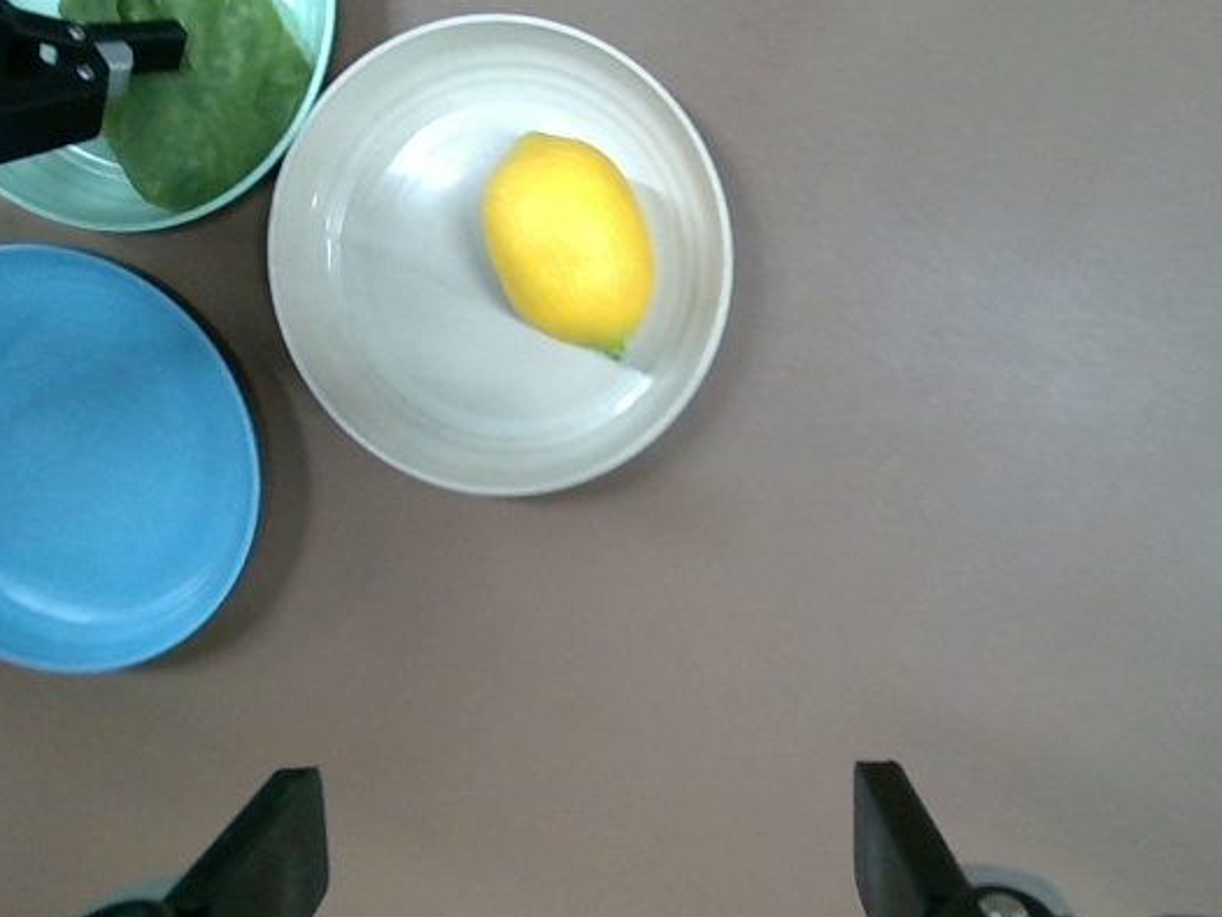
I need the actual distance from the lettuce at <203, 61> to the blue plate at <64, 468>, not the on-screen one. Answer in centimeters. The distance is about 20.3 cm.
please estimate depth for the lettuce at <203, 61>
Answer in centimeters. It's about 38.3 cm away.
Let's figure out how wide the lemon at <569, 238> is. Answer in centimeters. About 7.6 cm across.
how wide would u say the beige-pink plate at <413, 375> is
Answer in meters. Best guess: 0.201 m.
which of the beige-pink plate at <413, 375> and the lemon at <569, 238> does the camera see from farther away Probably the beige-pink plate.
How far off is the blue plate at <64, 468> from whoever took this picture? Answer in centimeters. Estimated at 43.0 cm.
